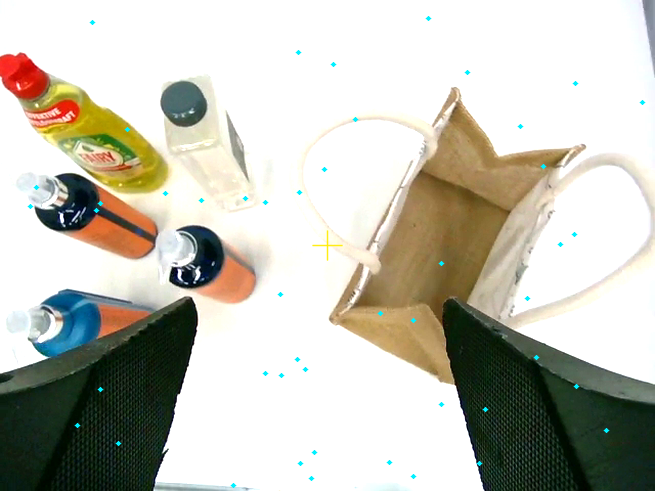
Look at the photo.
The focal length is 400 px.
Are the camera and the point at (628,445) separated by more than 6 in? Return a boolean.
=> False
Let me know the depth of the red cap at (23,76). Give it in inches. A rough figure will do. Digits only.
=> 12
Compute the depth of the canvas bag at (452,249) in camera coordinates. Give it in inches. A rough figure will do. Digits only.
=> 18
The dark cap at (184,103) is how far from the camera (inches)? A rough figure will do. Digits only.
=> 13
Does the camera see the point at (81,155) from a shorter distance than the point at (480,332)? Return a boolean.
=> False
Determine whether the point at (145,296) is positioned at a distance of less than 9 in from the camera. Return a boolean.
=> False
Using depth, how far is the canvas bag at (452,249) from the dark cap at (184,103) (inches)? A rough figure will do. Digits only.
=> 13
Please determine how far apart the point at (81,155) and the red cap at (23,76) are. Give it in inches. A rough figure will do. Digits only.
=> 4
